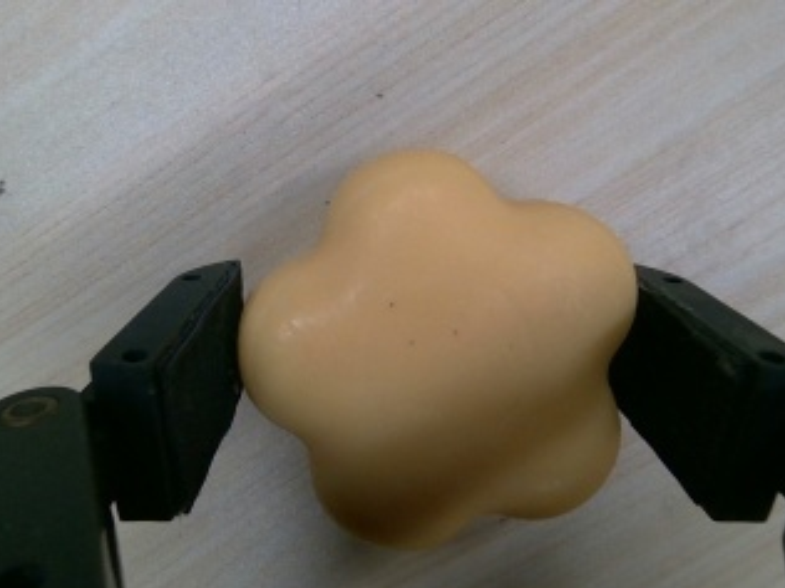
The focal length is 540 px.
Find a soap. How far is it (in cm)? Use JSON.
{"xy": [433, 333], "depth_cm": 7.5}
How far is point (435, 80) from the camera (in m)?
0.108
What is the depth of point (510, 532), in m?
0.118
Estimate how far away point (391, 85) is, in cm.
10.8
